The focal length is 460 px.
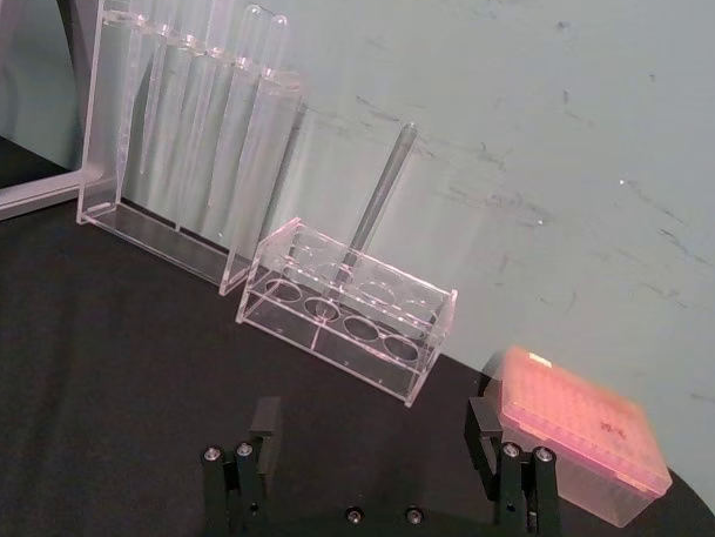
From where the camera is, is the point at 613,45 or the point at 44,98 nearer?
the point at 613,45

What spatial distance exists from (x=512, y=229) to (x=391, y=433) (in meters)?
0.19

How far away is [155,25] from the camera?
34.4 centimetres

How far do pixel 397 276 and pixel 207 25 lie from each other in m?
0.25

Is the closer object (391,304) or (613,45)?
(613,45)

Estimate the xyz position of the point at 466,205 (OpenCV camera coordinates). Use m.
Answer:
(0.090, -0.052, 0.380)

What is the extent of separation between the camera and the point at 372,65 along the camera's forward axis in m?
0.36

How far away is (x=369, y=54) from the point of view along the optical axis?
35.9cm

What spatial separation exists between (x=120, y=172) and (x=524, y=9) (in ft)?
1.18

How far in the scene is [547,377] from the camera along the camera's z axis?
0.36 m

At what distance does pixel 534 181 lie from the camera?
35.8 cm

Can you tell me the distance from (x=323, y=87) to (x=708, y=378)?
0.39 m

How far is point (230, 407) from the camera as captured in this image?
0.964 feet

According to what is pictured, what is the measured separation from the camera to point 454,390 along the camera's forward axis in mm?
393

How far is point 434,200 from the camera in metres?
0.39

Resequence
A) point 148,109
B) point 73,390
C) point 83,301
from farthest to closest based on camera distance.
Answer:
point 148,109
point 83,301
point 73,390

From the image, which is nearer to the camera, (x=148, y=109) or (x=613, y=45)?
(x=613, y=45)

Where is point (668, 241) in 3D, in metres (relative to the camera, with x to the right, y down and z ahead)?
(0.233, -0.020, 0.346)

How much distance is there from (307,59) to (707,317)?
37.6cm

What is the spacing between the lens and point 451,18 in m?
0.33

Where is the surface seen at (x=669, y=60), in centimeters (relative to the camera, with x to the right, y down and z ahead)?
(20.8, -13.9, 30.6)

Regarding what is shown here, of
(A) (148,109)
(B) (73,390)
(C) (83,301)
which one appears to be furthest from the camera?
(A) (148,109)

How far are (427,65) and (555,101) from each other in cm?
9.8
